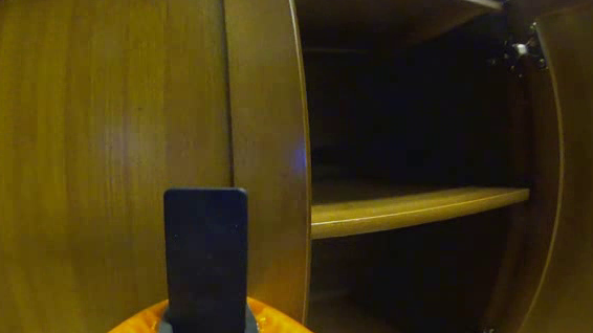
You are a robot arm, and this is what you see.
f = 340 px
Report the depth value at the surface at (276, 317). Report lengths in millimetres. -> roughly 123 millimetres
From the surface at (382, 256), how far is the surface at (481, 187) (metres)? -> roughly 0.339 metres
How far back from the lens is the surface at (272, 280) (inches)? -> roughly 6.2 inches
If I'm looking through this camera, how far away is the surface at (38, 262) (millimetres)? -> roughly 151 millimetres
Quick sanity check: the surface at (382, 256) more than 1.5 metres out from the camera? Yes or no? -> no
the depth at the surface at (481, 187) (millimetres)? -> roughly 353 millimetres
